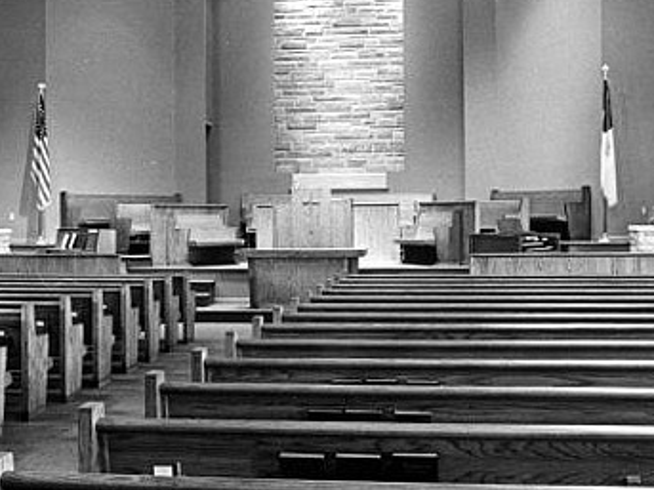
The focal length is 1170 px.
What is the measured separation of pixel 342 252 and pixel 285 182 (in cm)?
609

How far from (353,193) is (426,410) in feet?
37.7

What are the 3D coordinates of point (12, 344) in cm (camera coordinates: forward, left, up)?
(532, 144, -45)

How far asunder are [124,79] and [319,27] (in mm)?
2503

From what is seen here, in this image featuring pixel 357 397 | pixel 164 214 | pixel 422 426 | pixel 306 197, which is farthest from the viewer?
pixel 164 214

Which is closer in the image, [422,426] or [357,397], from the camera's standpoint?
[422,426]

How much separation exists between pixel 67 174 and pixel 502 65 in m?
5.34

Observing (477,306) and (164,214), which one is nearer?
(477,306)

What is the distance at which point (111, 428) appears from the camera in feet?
6.84

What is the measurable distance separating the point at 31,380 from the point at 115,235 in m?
7.57

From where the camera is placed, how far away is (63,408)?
5.57 m

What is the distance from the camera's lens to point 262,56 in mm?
14376

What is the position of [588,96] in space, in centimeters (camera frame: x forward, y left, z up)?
(1353, -301, 171)

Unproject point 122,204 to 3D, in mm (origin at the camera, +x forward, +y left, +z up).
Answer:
(13178, 2307, 453)

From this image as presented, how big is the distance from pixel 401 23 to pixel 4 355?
1027 centimetres

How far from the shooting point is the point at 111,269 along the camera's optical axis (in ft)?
30.6

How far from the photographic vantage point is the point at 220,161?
568 inches

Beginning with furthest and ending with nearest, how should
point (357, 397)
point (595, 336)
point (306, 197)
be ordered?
point (306, 197)
point (595, 336)
point (357, 397)

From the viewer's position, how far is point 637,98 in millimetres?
13376

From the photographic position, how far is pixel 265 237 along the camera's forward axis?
36.3 ft

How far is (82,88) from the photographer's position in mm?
13993

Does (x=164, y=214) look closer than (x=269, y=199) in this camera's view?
Yes

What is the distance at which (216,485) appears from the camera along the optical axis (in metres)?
1.67
